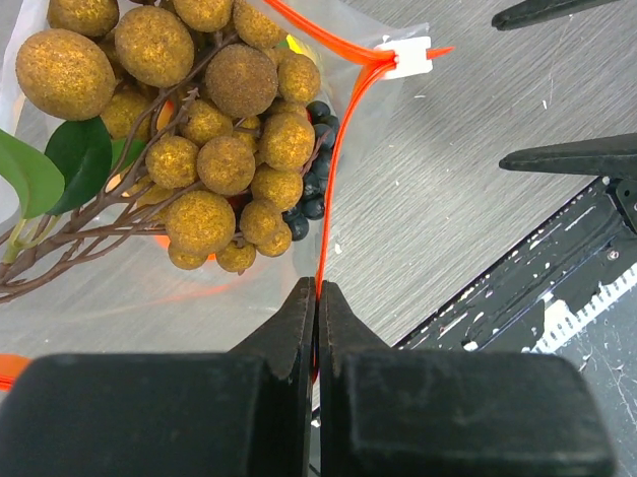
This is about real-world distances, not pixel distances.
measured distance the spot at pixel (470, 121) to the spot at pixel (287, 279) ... 21.8 centimeters.
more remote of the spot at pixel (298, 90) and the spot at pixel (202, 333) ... The spot at pixel (202, 333).
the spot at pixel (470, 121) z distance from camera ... 35.7 centimeters.
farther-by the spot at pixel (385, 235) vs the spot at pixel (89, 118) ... 22.2 centimeters.
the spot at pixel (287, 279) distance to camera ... 35.8 centimeters.
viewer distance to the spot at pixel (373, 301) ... 37.8 centimeters.
